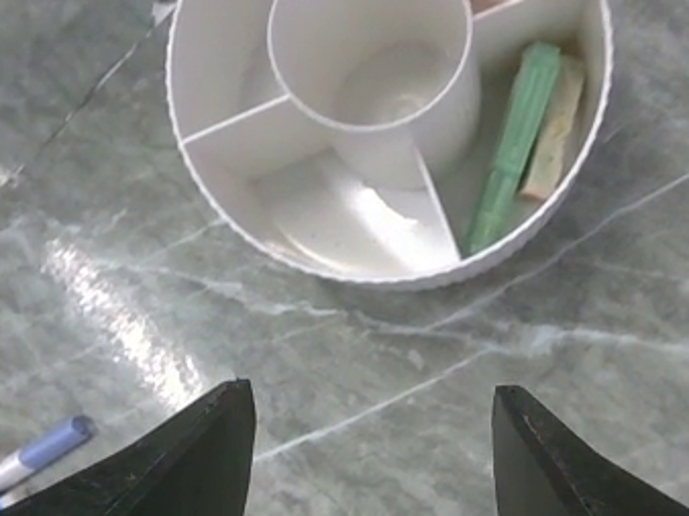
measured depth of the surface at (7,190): 398mm
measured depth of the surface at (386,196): 333mm
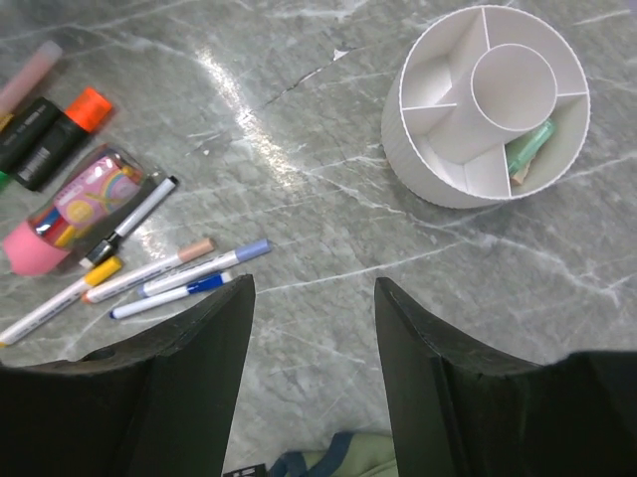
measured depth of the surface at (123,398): 57mm
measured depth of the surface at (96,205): 320mm
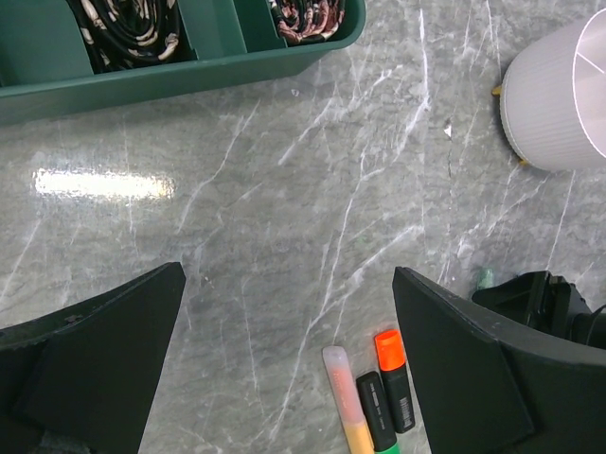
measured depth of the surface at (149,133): 286mm
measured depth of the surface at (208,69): 228mm
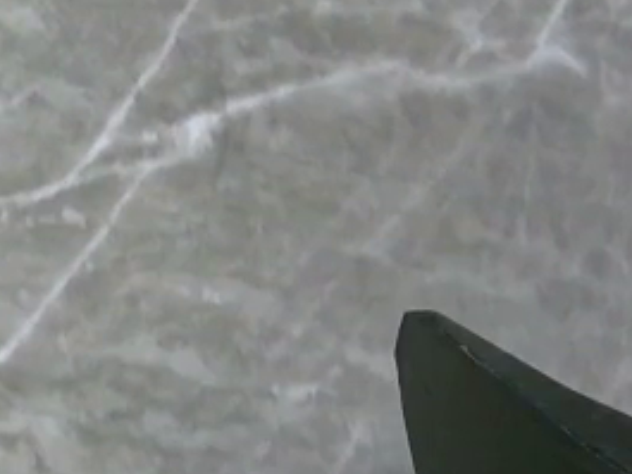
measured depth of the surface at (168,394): 343mm
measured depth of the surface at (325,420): 357mm
